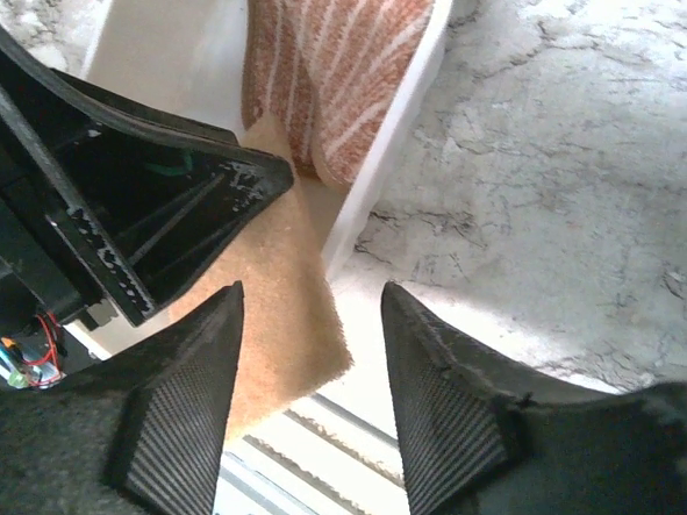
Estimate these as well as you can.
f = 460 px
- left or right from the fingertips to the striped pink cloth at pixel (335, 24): right
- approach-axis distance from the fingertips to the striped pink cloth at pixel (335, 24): 11 cm
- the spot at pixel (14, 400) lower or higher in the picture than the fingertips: lower
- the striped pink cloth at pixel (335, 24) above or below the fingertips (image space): above
